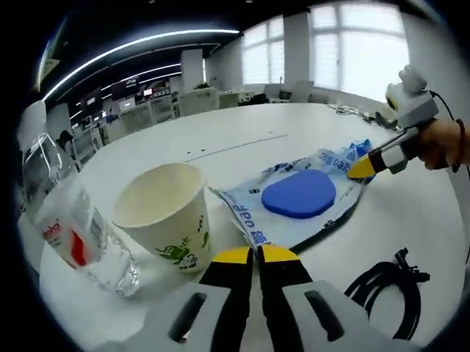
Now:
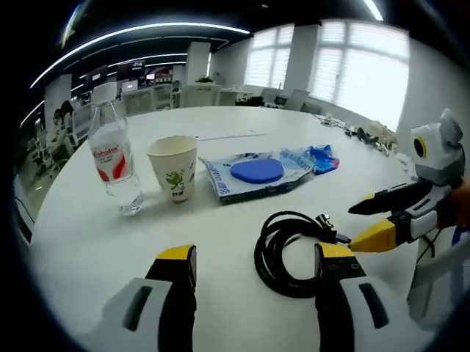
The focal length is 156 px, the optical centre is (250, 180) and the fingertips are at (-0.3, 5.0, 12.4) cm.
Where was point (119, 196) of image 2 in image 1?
[102, 280]
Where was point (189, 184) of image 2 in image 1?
[204, 250]
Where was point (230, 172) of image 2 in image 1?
[262, 204]
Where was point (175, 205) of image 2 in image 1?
[188, 277]
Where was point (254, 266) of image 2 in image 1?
out of view
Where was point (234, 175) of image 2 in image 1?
[270, 209]
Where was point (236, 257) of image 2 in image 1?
out of view
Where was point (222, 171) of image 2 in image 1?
[250, 206]
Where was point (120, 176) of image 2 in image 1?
[85, 262]
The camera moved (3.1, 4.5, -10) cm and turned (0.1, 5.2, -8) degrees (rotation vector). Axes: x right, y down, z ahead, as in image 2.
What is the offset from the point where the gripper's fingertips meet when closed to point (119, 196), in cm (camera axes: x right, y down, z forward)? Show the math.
In image 1: (102, 280)
Lens distortion: too large to triangulate
Estimated depth ≈ 14.8 cm
Right of the camera ≈ -17.2 cm
Down from the camera ≈ 2.1 cm
Offset = (right, down, depth) - fingertips = (-17.2, 2.1, 14.8) - (-0.3, 5.0, 12.4) = (-16.9, -2.9, 2.4) cm
Is that point where the fingertips would close? no
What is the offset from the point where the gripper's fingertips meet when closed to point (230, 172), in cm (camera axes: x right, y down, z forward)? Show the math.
In image 1: (262, 204)
Lens distortion: small
Without the rotation = (262, 204) rotated by (-0.1, -5.2, 8) degrees = (244, 205)
Parallax in y = 205 - 172 = 33 px
Pixels from centre = 205 - 180 = 25 px
Depth = (focal length · move down - pixels from centre · move ahead) / parallax = (156 · 4.5 - 25 · (-10)) / 33 = (702 - (-250)) / 33 = 952 / 33 = 28.8 cm
Right of the camera = (x - centre x) · depth / focal length = (230 - 250) · 28.8 / 156 = -3.7 cm
Down from the camera = (y - centre y) · depth / focal length = (172 - 180) · 28.8 / 156 = -1.5 cm
Offset = (right, down, depth) - fingertips = (-3.7, -1.5, 28.8) - (-0.3, 5.0, 12.4) = (-3.4, -6.5, 16.4) cm
Is that point where the fingertips would close? no
